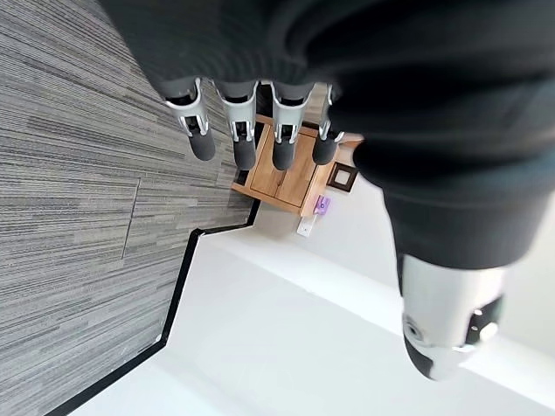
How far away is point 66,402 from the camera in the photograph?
803 millimetres

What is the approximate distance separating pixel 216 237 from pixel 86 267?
0.49 metres

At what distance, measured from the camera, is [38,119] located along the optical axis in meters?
0.51

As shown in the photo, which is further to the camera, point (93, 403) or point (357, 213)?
point (357, 213)

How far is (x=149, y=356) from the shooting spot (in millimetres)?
1079

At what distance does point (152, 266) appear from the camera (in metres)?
0.95

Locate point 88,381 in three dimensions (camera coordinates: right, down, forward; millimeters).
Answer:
(-612, 563, 856)

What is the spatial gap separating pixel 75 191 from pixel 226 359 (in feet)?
2.67

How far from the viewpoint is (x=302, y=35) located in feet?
0.19

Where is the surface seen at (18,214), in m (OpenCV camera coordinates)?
(-0.496, 0.013, 0.526)

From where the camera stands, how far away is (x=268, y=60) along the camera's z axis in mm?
68

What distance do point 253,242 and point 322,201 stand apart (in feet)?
1.30

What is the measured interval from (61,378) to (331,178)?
125.8cm

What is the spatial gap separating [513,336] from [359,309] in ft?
2.79

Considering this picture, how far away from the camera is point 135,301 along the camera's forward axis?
3.053 ft

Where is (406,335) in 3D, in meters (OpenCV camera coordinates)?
(0.038, 0.038, 0.078)

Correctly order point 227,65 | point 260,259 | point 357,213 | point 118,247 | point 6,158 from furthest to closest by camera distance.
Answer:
1. point 357,213
2. point 260,259
3. point 118,247
4. point 6,158
5. point 227,65

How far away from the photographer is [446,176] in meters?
0.05

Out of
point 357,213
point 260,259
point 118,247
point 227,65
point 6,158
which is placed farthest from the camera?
point 357,213

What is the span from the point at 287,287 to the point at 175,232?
453mm

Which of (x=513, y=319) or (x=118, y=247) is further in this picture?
(x=513, y=319)

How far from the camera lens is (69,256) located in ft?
2.14

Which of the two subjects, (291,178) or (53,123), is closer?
(53,123)
